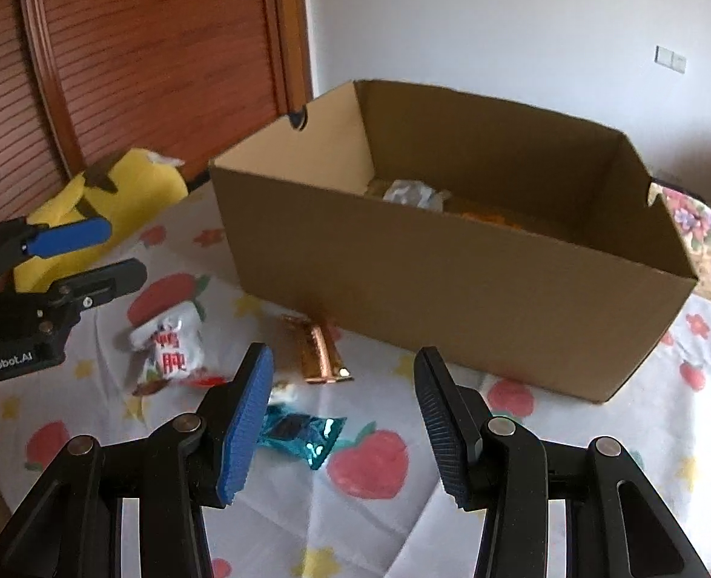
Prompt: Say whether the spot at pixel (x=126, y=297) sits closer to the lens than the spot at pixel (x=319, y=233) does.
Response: Nope

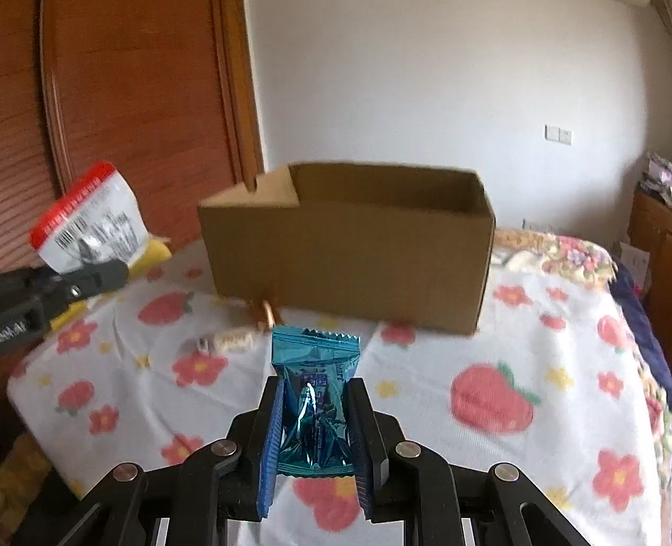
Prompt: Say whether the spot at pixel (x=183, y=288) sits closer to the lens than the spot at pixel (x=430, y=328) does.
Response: Nope

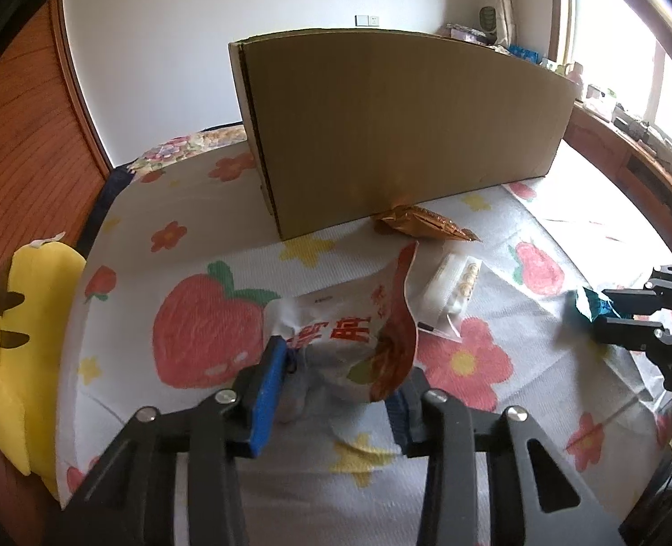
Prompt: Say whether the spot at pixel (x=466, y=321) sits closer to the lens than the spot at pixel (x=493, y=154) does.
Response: Yep

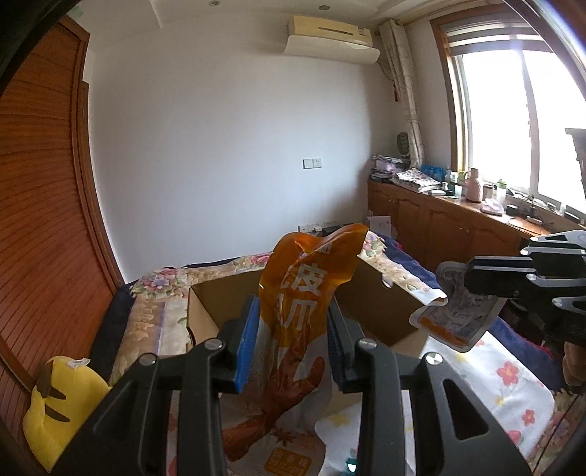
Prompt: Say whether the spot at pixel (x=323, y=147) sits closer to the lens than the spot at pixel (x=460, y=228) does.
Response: Nope

